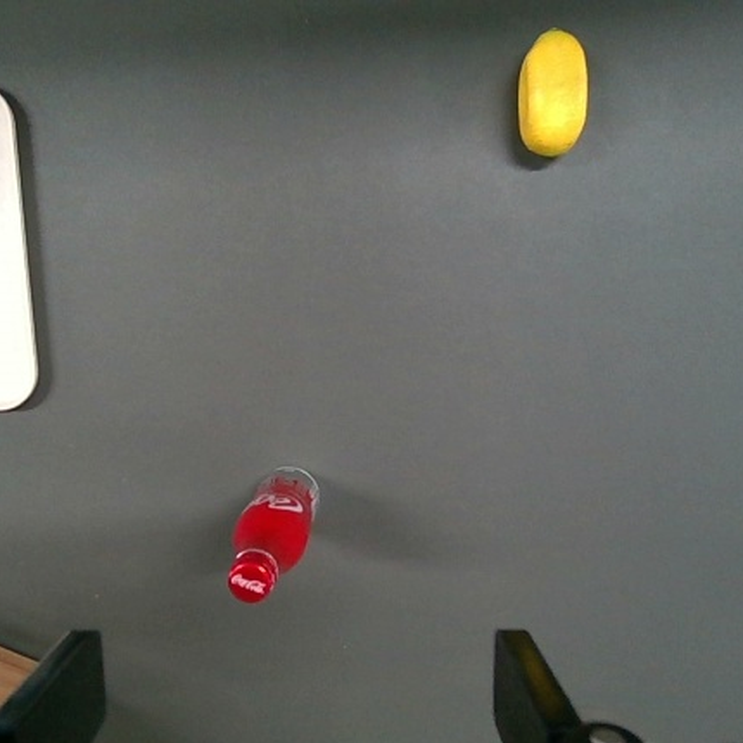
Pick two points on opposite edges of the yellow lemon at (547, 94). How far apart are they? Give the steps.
Physical span ≈ 5.1 cm
Edge pixels: (517, 94), (588, 94)
Span in the image = 588 − 517 = 71 px
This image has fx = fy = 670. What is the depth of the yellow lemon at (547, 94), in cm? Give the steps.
Depth = focal length × physical span / span in the image = 670 × 5.1 / 71 = 48.1 cm
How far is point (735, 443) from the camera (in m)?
0.56
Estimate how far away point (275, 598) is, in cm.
60.1
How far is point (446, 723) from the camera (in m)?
0.61
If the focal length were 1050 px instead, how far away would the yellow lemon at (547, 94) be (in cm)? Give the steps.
Depth = focal length × physical span / span in the image = 1050 × 5.1 / 71 = 75.4 cm
